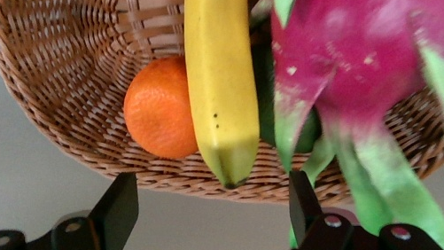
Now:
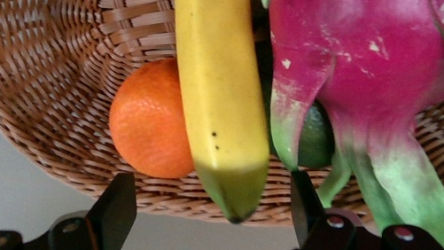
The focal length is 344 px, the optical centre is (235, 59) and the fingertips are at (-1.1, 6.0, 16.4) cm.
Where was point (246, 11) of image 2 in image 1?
[245, 18]
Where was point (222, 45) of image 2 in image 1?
[223, 45]
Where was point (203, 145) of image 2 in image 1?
[206, 125]
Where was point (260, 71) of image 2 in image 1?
[254, 67]
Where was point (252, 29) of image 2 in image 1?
[249, 33]
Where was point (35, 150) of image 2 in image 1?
[56, 131]
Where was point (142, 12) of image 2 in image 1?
[153, 15]
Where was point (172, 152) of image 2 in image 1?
[177, 135]
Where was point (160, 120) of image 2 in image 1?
[169, 106]
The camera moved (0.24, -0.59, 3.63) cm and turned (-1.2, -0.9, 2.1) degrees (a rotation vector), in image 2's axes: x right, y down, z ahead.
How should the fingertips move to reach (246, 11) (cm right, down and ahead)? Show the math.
Match in image 1: (245, 18)
Lens distortion: small
Corrected for the turn = (245, 18) rotated by (1.2, 0.9, -2.1) degrees = (249, 10)
Disparity in x = 249 - 246 = 3 px, too small to triangulate
Depth by eye ≈ 17.3 cm
Right of the camera = (x - centre x) × depth / focal length = (246 - 235) × 17.3 / 344 = 0.6 cm
Down from the camera = (y - centre y) × depth / focal length = (11 - 59) × 17.3 / 344 = -2.4 cm
From the fingertips = (right, down, depth) - fingertips = (0.6, -2.4, 17.3) - (-1.1, 6.0, 16.4) = (1.7, -8.4, 0.9) cm
Would closing now pinch that exact spot? no
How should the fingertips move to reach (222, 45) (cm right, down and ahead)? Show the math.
Match in image 1: (223, 45)
Lens distortion: small
Corrected for the turn = (223, 45) rotated by (1.2, 0.9, -2.1) degrees = (228, 38)
Disparity in y = 38 - 45 = -7 px, too small to triangulate
Depth by eye ≈ 16.5 cm
Right of the camera = (x - centre x) × depth / focal length = (222 - 235) × 16.5 / 344 = -0.6 cm
Down from the camera = (y - centre y) × depth / focal length = (45 - 59) × 16.5 / 344 = -0.7 cm
From the fingertips = (right, down, depth) - fingertips = (-0.6, -0.7, 16.5) - (-1.1, 6.0, 16.4) = (0.5, -6.7, 0.1) cm
Would closing now pinch that exact spot? no
